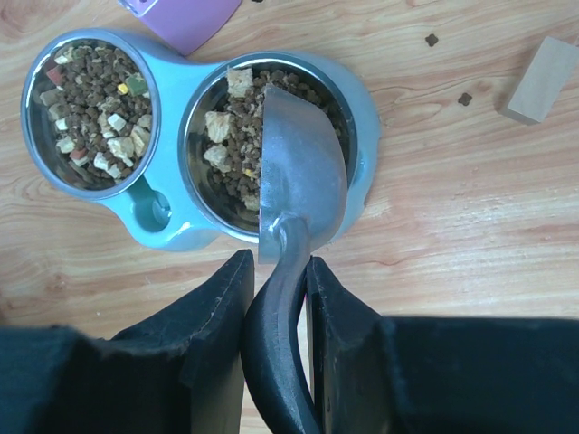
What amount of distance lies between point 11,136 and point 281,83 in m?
0.310

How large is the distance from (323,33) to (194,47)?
0.364ft

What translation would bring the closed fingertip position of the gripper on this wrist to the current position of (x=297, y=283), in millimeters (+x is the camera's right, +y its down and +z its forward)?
(6, 4, -26)

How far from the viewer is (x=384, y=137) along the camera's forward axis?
30.2 cm

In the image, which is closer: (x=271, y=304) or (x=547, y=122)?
(x=271, y=304)

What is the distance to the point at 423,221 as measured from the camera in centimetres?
30.1

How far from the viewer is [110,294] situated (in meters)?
0.389

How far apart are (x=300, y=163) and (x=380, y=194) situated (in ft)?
0.528

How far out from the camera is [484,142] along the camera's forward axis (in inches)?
11.16

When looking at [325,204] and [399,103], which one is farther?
[399,103]

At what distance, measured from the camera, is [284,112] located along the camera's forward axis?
173 millimetres

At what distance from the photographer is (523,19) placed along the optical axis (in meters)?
0.268

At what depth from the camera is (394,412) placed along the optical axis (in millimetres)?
31

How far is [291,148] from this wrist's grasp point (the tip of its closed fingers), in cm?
4.8

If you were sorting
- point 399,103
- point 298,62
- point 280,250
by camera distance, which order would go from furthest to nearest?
point 399,103 > point 298,62 > point 280,250

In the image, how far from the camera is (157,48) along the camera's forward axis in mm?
308

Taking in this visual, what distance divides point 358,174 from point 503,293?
0.478ft

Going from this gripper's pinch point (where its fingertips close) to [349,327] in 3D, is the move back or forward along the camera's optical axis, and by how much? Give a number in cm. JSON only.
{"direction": "back", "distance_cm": 7.1}

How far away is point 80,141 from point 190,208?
124mm

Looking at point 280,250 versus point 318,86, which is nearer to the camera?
point 280,250

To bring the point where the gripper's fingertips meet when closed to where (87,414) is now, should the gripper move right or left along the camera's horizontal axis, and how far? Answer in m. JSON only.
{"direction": "left", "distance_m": 0.017}

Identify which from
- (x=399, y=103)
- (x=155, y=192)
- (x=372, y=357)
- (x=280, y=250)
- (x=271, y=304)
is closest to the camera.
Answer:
(x=372, y=357)

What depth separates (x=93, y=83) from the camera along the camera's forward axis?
1.028 ft

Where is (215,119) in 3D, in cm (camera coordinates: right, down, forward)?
(-5.4, -7.1, 28.4)

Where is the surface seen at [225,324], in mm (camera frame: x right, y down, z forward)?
(-15, 25, 91)

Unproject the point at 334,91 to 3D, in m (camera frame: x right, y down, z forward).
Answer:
(0.030, -0.083, 0.257)

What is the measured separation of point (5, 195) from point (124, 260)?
0.157 metres
